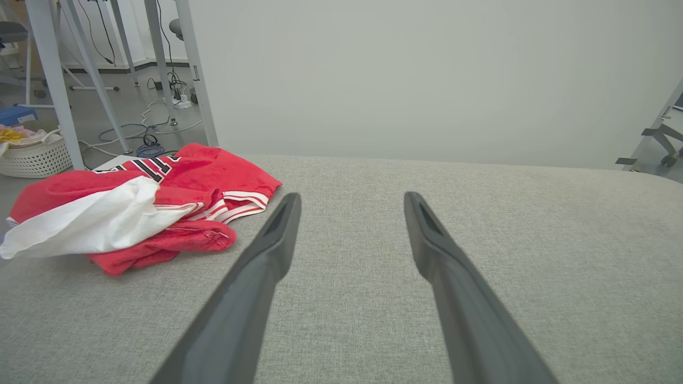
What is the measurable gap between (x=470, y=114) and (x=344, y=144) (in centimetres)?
32.8

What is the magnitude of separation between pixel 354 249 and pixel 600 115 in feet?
2.618

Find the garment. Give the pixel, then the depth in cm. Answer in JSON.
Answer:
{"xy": [176, 198], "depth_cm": 26.2}

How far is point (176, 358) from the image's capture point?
5.2cm

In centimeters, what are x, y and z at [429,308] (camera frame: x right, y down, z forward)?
(7.7, 10.8, 22.4)

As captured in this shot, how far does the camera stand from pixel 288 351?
0.637 feet

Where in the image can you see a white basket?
[31,154]

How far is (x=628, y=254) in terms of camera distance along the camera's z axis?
11.14 inches

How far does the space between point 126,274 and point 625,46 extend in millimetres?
996

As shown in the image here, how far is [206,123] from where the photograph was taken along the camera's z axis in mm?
692

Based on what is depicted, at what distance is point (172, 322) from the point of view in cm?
20.6

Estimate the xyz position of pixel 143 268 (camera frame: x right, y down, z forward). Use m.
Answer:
(-0.192, 0.082, 0.247)

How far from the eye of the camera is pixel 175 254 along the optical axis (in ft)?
0.844

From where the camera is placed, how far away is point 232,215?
30.2cm

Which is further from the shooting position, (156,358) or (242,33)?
(242,33)

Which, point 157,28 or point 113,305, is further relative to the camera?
point 157,28

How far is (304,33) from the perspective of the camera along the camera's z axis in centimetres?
56.0

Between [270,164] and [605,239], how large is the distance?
467mm
